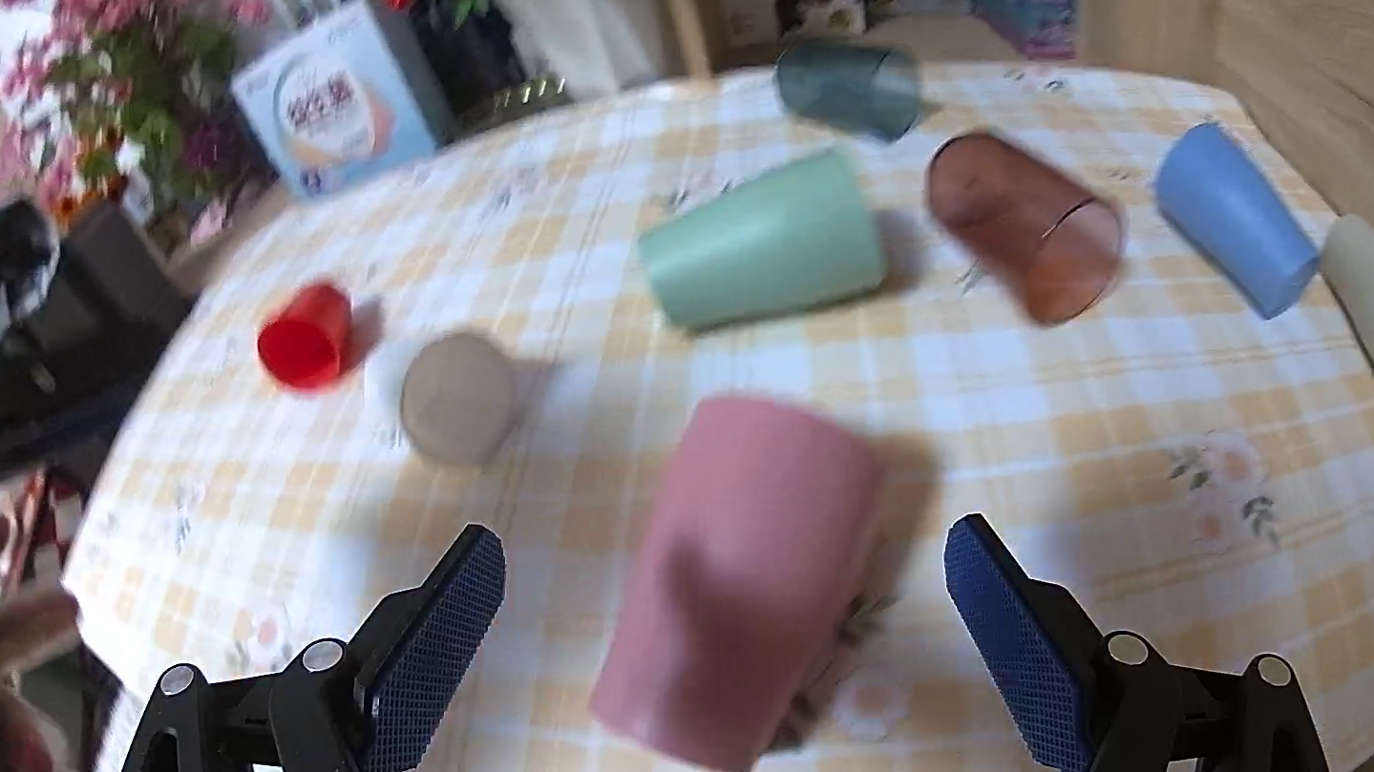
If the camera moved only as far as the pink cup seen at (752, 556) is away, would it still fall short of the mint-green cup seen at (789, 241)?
yes
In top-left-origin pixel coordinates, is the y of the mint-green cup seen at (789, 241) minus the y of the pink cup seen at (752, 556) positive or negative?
negative
